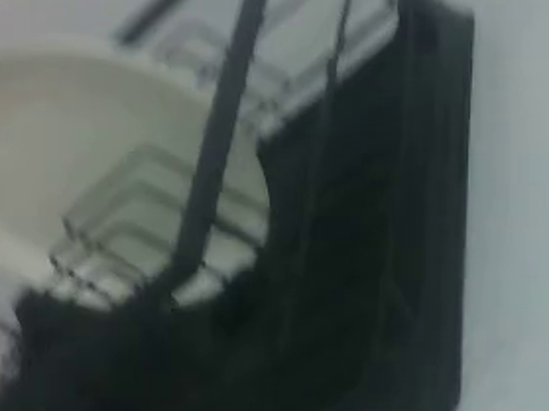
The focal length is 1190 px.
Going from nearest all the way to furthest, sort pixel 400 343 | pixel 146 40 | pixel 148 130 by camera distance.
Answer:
pixel 400 343, pixel 148 130, pixel 146 40

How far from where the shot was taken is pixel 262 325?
574 mm

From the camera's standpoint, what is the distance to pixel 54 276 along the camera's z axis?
0.672m

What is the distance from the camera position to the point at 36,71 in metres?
0.584

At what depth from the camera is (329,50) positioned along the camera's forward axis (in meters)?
0.756

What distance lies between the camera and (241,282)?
2.052 feet

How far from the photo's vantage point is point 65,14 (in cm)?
85.9

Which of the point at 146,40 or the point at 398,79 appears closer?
the point at 398,79

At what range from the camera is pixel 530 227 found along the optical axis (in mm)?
497

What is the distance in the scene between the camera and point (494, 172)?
0.548 m

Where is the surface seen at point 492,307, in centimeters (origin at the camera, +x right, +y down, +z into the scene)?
(9.0, 4.2, 48.2)

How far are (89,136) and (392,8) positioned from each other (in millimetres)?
223

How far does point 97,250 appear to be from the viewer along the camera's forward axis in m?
0.654

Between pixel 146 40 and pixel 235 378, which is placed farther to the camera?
pixel 146 40

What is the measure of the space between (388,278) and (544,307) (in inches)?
2.79

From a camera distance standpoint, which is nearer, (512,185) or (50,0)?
(512,185)

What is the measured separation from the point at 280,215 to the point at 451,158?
110 mm

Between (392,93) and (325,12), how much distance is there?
21.3cm

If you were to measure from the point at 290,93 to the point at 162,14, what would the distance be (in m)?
0.096

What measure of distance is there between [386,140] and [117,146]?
0.138m

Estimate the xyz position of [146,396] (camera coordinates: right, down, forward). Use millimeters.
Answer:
(-68, 102, 635)

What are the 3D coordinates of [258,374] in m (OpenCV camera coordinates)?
(-0.007, 0.078, 0.545)

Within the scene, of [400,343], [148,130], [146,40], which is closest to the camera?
[400,343]
